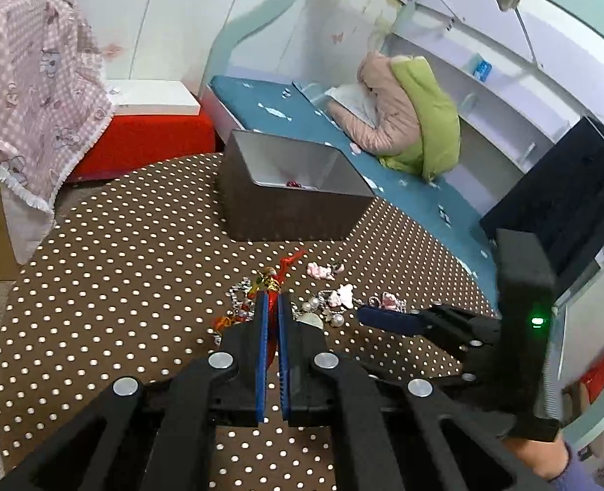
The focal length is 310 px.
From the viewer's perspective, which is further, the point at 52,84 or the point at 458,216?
the point at 458,216

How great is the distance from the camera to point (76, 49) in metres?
0.645

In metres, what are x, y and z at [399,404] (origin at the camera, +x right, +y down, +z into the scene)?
(0.027, 0.042, 0.070)

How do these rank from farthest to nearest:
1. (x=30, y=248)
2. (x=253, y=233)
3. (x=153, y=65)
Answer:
(x=153, y=65) → (x=30, y=248) → (x=253, y=233)

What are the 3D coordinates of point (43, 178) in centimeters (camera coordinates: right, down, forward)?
(-76.2, -18.7, 64.2)

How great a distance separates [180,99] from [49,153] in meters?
0.614

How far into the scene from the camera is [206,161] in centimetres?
35.0

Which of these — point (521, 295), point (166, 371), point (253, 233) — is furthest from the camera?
point (253, 233)

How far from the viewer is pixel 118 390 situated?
0.195 ft

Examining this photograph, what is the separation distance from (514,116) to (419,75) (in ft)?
1.988

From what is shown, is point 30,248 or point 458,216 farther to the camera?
point 458,216

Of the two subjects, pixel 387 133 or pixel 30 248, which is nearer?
pixel 30 248

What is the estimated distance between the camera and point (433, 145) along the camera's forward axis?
1296 millimetres

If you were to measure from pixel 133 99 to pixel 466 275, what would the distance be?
1.239 meters

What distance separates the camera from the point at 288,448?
173 millimetres

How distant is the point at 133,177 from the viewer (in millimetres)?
276

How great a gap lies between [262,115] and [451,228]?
0.965 meters

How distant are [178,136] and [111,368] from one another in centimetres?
118.4

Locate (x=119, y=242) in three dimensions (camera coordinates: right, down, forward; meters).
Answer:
(-0.152, -0.001, 0.223)

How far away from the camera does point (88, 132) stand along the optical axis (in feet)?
2.758

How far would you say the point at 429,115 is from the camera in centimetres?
124.4

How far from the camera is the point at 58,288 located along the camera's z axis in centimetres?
16.9
